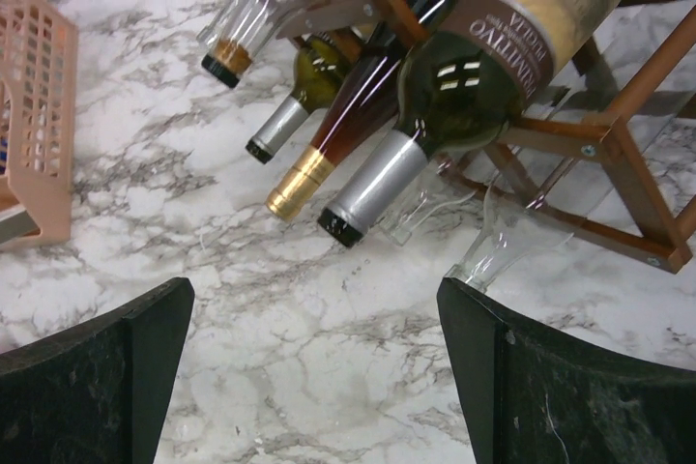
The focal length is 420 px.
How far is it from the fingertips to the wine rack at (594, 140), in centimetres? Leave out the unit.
16.4

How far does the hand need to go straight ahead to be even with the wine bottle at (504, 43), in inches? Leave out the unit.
4.9

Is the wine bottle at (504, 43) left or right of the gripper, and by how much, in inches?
right: 3.6

